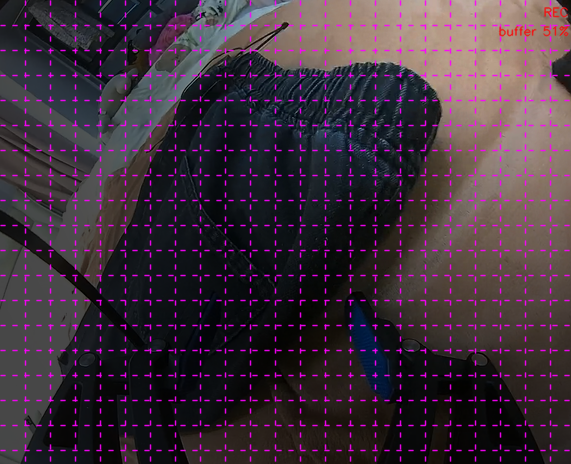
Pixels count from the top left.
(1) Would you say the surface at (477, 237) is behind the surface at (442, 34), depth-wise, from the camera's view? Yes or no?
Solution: No
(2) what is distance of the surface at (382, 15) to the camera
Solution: About 184 mm
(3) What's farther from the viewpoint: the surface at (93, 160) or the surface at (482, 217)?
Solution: The surface at (93, 160)
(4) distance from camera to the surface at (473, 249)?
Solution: About 90 mm
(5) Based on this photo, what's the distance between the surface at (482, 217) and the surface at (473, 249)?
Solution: About 15 mm
